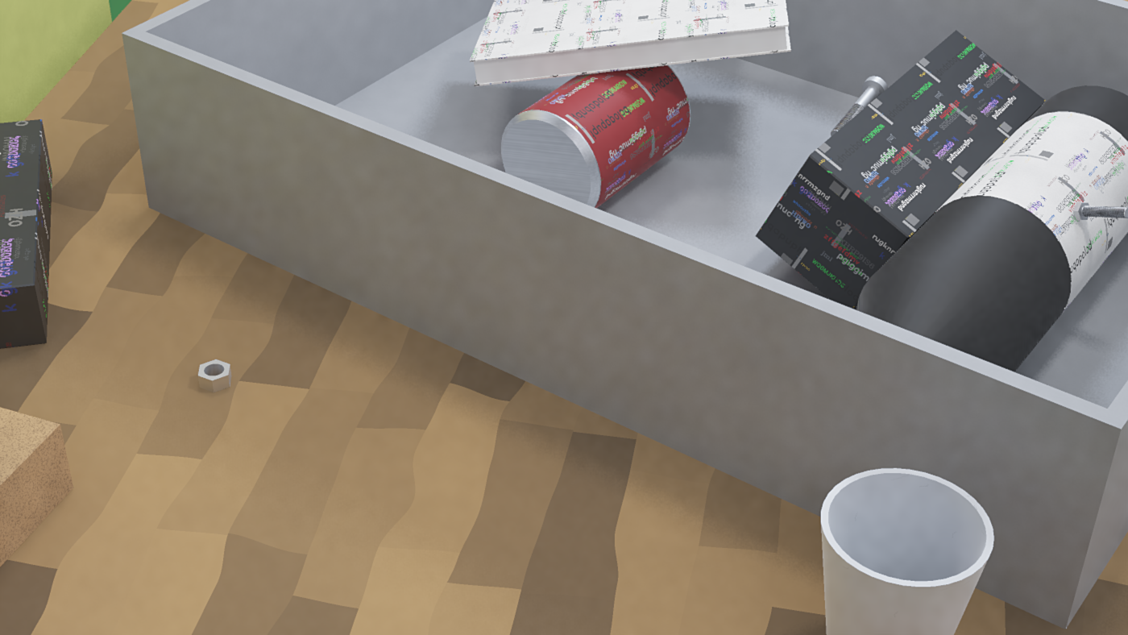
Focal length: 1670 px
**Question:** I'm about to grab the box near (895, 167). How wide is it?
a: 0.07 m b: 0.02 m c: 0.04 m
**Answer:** a

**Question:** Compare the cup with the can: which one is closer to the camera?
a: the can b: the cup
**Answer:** b

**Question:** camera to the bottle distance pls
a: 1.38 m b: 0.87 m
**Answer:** b

